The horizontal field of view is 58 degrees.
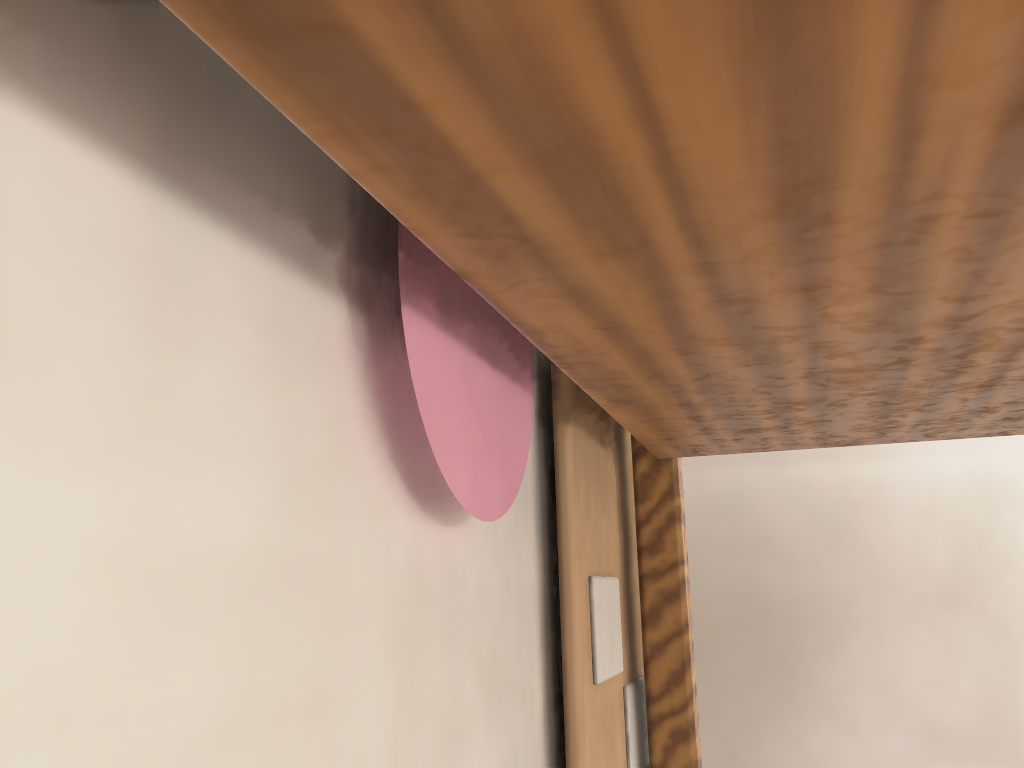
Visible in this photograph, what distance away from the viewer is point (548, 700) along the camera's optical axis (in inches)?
43.20

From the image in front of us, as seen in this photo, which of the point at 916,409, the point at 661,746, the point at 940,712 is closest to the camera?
the point at 916,409

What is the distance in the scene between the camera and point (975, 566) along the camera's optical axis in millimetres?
1610

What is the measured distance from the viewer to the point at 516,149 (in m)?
0.41

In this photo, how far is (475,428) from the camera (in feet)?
2.57

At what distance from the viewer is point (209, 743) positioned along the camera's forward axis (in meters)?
0.47

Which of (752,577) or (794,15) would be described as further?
(752,577)

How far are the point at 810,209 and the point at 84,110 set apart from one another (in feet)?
1.17

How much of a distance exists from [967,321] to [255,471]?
1.721ft

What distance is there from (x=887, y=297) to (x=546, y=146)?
0.33 metres

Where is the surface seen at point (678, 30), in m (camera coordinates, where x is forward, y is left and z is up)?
(0.326, -0.058, 0.123)

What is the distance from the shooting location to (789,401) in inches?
38.66

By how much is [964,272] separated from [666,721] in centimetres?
93.5

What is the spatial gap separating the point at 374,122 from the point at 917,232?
31.4cm

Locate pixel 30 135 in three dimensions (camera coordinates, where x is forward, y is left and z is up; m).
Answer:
(0.392, 0.202, 0.105)

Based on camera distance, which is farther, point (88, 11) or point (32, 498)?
point (88, 11)

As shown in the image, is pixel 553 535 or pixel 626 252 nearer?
pixel 626 252

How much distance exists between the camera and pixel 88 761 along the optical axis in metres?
0.39

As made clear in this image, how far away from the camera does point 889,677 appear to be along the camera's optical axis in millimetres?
1613

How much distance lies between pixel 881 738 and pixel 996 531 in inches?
16.04

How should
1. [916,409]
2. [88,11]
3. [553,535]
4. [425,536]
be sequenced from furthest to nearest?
1. [553,535]
2. [916,409]
3. [425,536]
4. [88,11]

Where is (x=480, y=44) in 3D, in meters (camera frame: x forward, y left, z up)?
(0.331, 0.011, 0.120)

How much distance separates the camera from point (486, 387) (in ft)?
2.70
